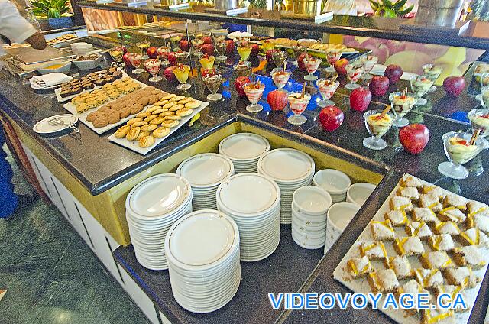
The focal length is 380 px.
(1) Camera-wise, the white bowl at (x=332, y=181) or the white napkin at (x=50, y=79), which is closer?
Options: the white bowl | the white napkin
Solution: the white bowl
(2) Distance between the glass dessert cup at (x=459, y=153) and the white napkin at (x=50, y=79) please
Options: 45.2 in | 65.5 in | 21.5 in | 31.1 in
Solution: 65.5 in
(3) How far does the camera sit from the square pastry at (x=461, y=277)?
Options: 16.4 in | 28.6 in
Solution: 28.6 in
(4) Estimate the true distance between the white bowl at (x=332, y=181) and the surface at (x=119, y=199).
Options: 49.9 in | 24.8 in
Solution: 24.8 in
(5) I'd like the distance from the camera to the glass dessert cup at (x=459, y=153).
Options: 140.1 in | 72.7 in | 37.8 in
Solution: 37.8 in
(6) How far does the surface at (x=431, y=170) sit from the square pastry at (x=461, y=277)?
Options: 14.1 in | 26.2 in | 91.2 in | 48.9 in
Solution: 14.1 in
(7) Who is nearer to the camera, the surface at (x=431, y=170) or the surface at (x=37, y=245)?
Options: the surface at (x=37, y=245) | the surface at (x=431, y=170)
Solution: the surface at (x=431, y=170)
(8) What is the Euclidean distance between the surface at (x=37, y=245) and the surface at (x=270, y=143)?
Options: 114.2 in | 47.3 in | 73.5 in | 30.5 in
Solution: 47.3 in
